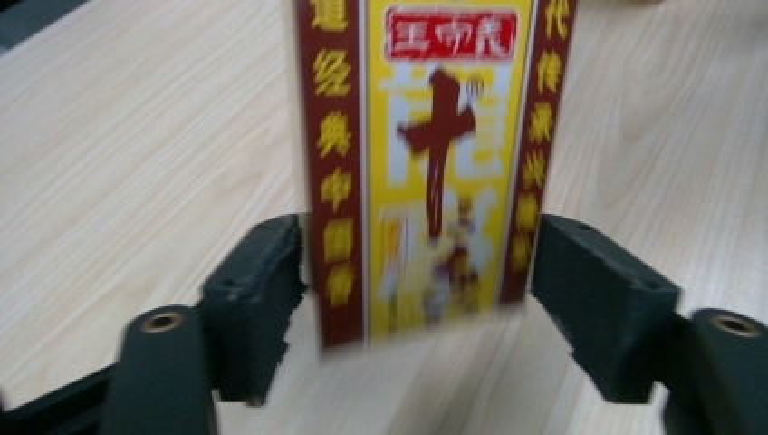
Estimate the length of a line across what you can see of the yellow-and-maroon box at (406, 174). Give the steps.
True size ≈ 5.3 cm
Edge pixels: (310, 174), (544, 174)
Apparent size = 544 - 310 = 234 px
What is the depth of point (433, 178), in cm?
8.5
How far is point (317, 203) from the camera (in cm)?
8.2
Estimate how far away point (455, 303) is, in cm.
11.0
